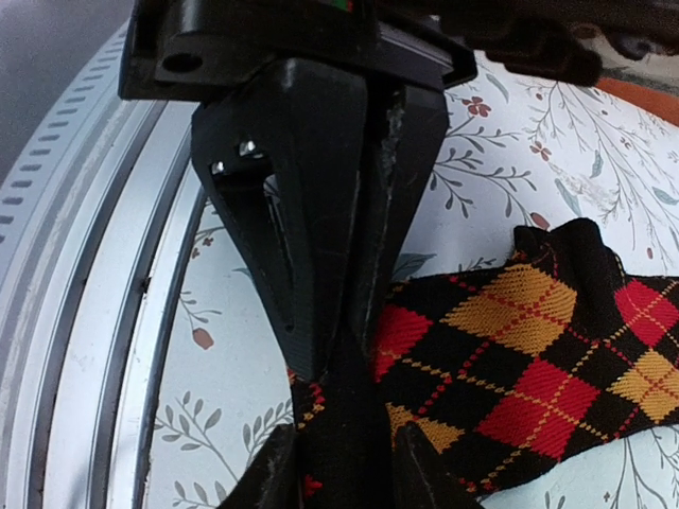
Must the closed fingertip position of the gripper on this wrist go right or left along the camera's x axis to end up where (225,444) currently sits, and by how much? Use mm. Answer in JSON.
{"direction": "left", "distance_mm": 39}

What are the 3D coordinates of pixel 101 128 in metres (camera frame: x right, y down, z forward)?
(-0.130, -0.067, 0.158)

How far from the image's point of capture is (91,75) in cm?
18.1

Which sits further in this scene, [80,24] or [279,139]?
[80,24]

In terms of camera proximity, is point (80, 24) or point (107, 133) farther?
point (80, 24)

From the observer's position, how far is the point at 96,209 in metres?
0.136

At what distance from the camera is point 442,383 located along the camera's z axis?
10.8cm

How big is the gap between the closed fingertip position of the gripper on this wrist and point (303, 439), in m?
0.014

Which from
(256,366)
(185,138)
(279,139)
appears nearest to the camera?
(279,139)

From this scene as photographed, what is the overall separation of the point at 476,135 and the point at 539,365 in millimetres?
125

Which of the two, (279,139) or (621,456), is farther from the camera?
(621,456)

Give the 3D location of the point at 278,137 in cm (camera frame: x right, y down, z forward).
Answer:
(-1.2, -2.2, 6.7)

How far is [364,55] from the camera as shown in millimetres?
70

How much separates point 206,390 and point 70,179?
0.410ft

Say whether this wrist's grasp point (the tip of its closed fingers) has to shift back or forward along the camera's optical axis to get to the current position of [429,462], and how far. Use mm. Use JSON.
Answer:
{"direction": "back", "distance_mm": 25}

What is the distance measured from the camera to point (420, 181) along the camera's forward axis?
0.090m

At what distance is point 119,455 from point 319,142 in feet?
0.385

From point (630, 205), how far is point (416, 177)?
0.181m

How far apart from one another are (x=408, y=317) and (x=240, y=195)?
0.214ft

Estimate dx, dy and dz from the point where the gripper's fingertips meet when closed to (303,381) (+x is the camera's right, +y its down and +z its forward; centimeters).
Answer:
(-1.2, -1.7, 0.2)

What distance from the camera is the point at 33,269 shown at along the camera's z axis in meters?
0.118

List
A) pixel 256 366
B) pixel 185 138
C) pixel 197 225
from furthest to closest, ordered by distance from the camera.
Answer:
pixel 185 138 > pixel 197 225 > pixel 256 366

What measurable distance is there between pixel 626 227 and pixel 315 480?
20.4 centimetres

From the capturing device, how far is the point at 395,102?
3.21 inches

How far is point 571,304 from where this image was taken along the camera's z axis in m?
0.119

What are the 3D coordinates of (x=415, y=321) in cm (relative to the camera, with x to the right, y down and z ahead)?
(2.4, 2.3, 11.5)

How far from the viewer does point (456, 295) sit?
0.387 ft
